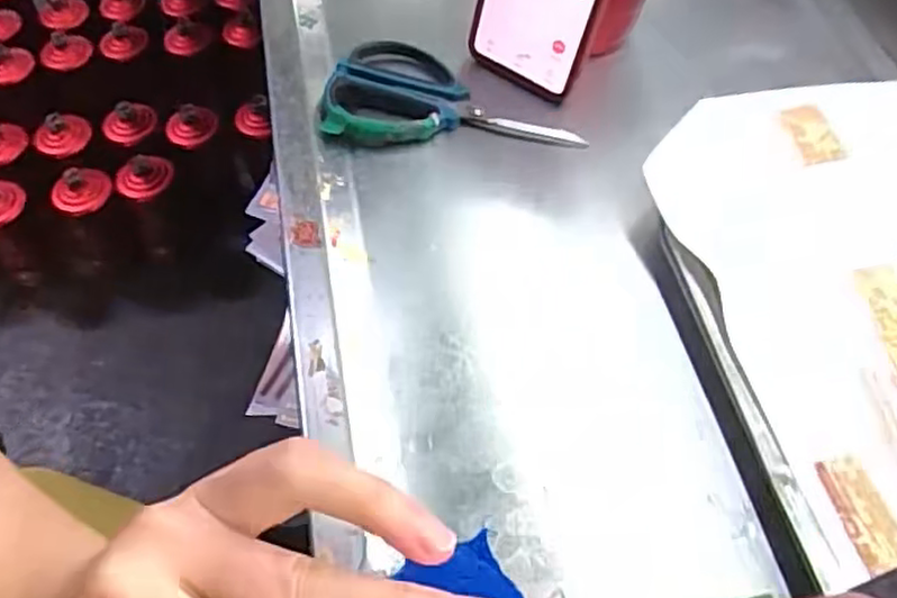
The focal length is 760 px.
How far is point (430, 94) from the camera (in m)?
0.48
